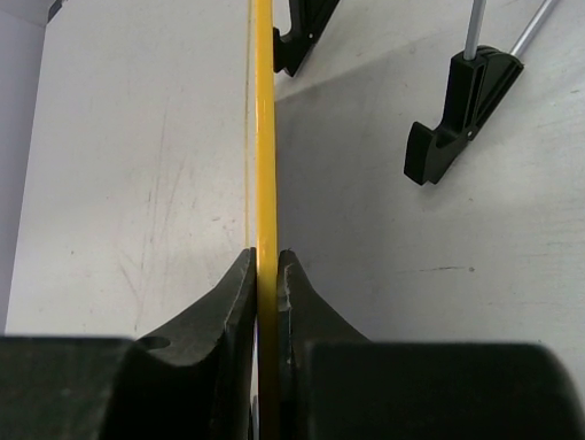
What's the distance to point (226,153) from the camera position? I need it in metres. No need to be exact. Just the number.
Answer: 0.38
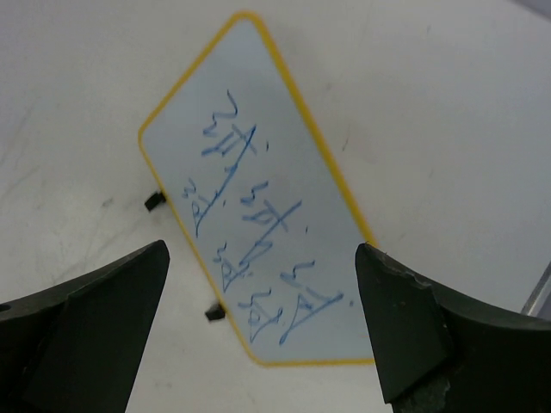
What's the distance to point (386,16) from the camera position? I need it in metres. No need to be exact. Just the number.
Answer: 0.38
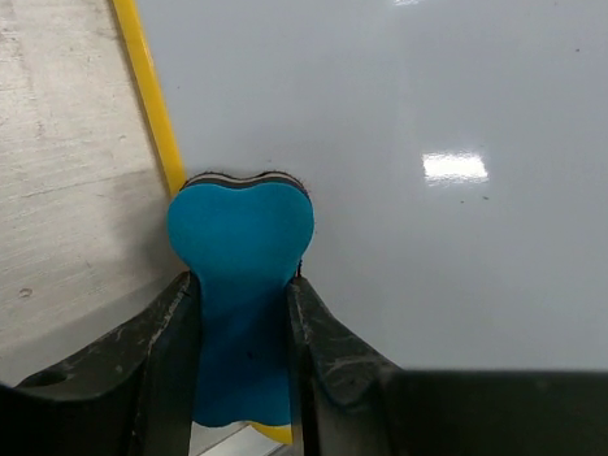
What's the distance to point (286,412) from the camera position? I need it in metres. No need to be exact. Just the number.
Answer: 0.15
